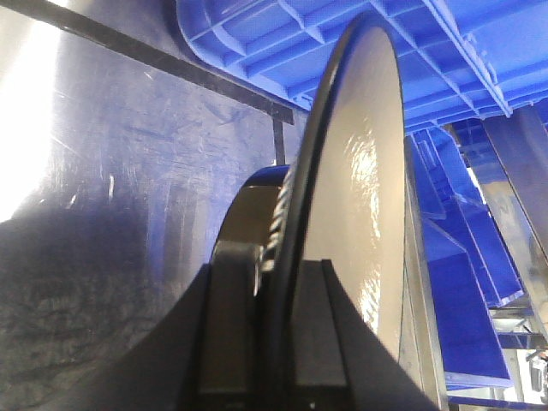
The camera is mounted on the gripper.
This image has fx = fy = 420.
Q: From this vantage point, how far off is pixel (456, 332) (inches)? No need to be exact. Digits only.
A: 41
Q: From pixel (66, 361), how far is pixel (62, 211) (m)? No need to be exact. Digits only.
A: 0.08
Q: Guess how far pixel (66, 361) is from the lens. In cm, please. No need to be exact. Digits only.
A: 22
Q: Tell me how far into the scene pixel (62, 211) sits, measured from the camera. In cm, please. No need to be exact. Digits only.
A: 24
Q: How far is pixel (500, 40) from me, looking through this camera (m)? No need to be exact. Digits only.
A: 0.34
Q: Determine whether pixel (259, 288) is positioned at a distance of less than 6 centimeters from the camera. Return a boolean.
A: False
